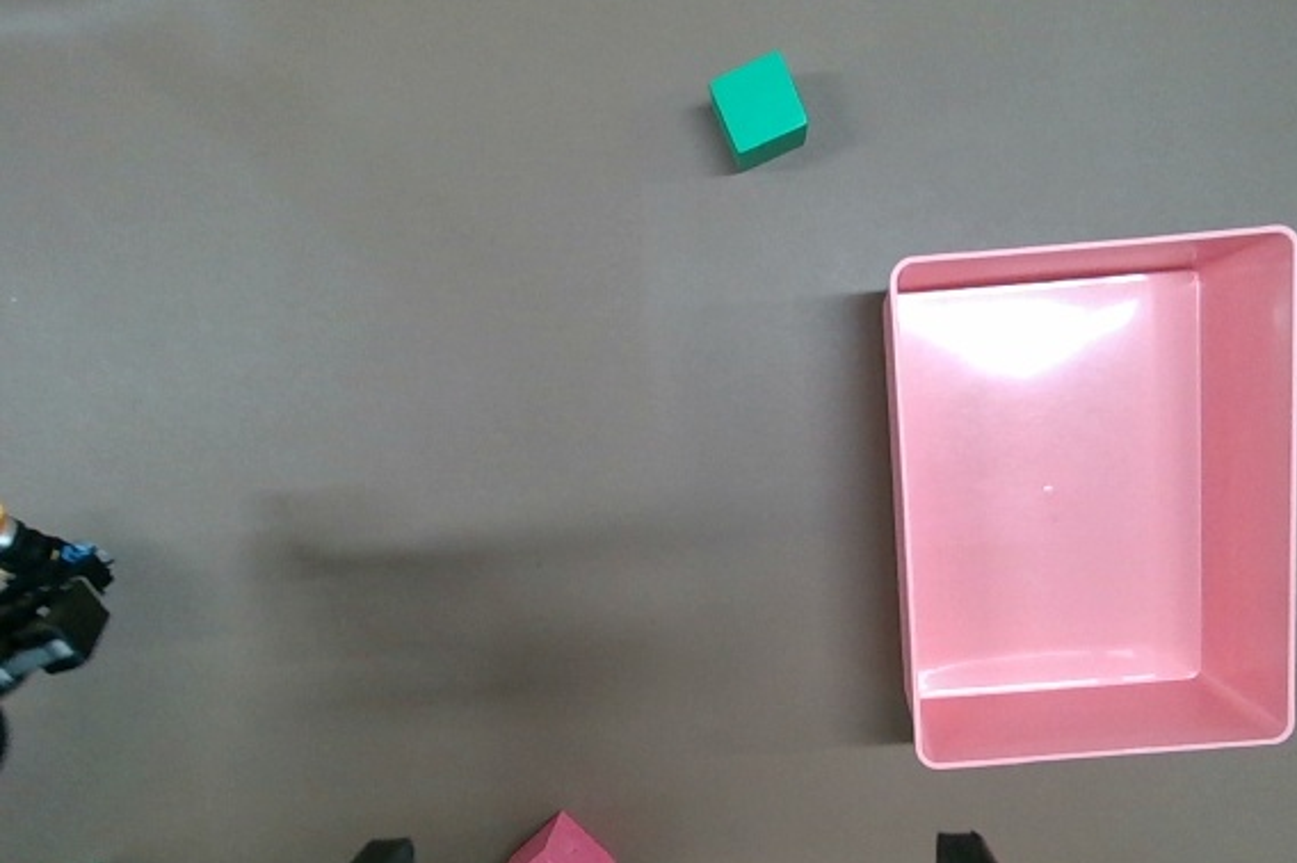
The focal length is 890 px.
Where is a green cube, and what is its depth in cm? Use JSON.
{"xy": [754, 99], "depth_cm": 55.8}
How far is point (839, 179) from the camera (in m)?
0.606
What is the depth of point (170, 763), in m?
0.690
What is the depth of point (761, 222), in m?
0.612
